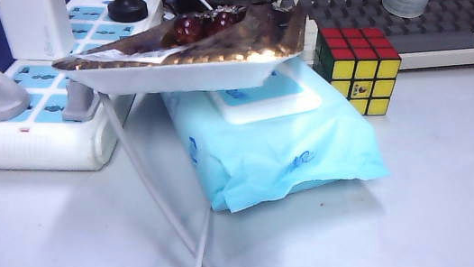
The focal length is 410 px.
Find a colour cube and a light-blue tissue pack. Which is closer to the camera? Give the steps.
Colour cube: pixel (358, 60), depth ≈ 31.7 cm
Light-blue tissue pack: pixel (248, 164), depth ≈ 24.4 cm
Depths: 24.4 < 31.7
Closer: light-blue tissue pack
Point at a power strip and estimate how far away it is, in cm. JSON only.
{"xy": [35, 141], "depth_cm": 27.0}
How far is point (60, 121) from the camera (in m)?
0.28
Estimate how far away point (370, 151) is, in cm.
26.5
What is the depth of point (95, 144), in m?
0.28
